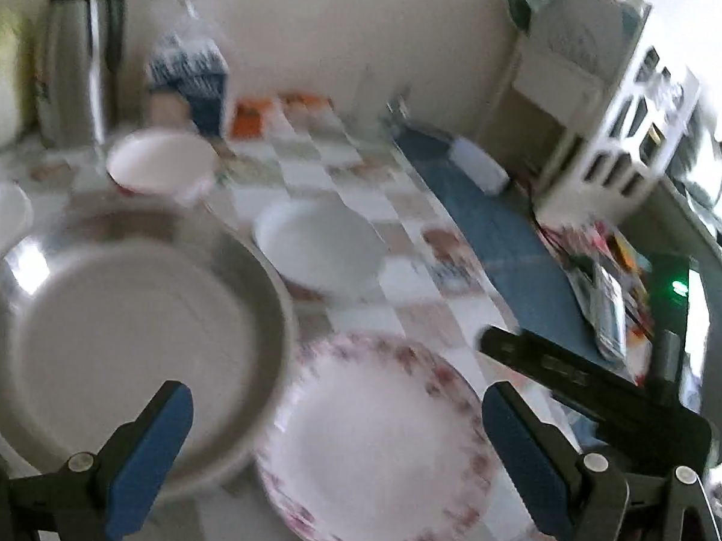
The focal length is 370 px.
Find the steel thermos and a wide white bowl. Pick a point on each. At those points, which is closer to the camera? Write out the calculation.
Steel thermos: pixel (78, 56), depth ≈ 31.5 cm
Wide white bowl: pixel (319, 242), depth ≈ 34.8 cm
Depths: 31.5 < 34.8
Closer: steel thermos
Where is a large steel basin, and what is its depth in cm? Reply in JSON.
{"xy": [126, 339], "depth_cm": 23.1}
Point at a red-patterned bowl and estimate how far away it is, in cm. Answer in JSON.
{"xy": [162, 164], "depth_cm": 35.6}
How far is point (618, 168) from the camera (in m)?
0.567
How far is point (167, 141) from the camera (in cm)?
35.3
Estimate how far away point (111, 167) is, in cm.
29.7
